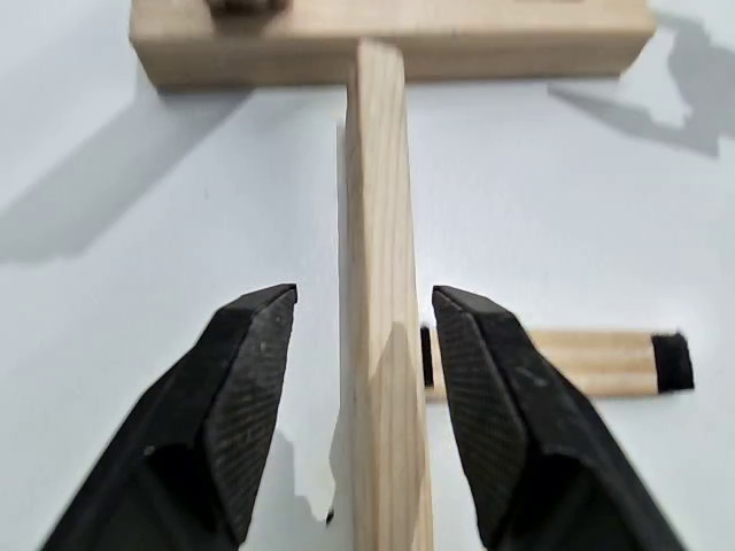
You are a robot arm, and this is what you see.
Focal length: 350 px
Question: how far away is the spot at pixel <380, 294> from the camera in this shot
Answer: Around 111 mm.

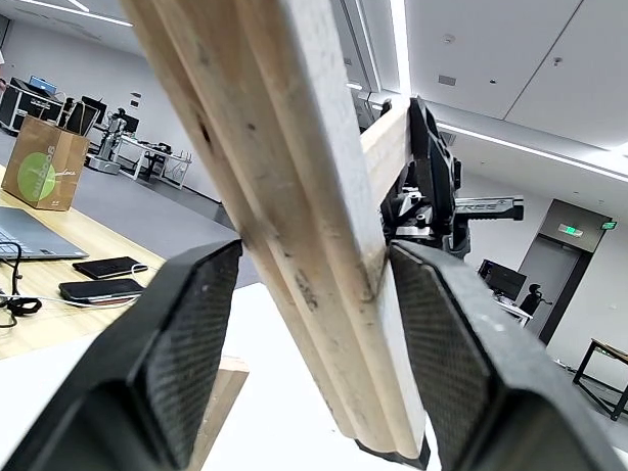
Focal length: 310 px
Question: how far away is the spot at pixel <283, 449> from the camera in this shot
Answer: Around 466 mm.

